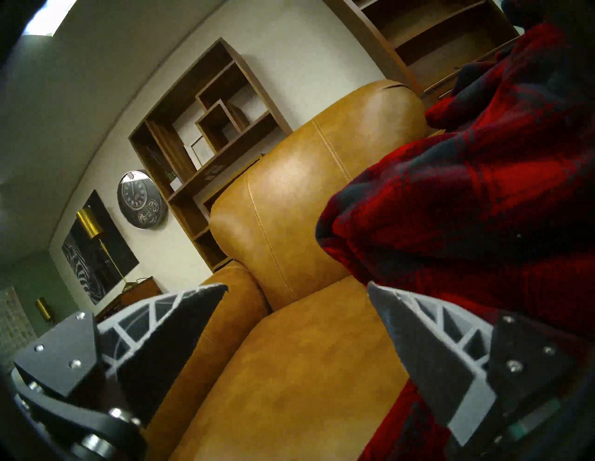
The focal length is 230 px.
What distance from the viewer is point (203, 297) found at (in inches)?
3.68

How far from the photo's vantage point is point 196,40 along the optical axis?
1655mm

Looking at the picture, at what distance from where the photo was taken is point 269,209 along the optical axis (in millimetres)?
662

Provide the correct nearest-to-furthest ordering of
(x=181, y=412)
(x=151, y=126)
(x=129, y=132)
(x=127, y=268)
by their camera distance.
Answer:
(x=181, y=412) < (x=151, y=126) < (x=129, y=132) < (x=127, y=268)

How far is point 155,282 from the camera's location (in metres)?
2.327

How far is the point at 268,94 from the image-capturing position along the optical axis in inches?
64.08

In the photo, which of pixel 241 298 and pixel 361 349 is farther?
pixel 241 298

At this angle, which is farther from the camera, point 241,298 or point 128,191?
point 128,191

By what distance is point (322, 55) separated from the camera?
1.476 meters

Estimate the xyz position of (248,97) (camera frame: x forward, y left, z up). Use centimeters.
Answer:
(166.1, 35.0, 98.8)

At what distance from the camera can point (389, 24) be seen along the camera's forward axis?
1.265 metres

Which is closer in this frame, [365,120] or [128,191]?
[365,120]

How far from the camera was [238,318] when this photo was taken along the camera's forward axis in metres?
0.556

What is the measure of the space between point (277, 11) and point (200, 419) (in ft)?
7.397

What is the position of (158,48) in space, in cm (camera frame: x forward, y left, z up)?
(158.9, 113.7, 148.9)

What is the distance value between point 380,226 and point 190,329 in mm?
178

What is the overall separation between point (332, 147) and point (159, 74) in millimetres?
2142

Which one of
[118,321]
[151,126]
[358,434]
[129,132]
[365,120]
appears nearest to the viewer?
[118,321]

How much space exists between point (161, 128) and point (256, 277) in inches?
66.79

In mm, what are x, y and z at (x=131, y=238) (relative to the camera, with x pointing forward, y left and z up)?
(2293, 1777, -137)

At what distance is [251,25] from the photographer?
153.3 cm

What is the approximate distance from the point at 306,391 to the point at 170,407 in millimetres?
260

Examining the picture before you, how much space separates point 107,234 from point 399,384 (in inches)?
123.60
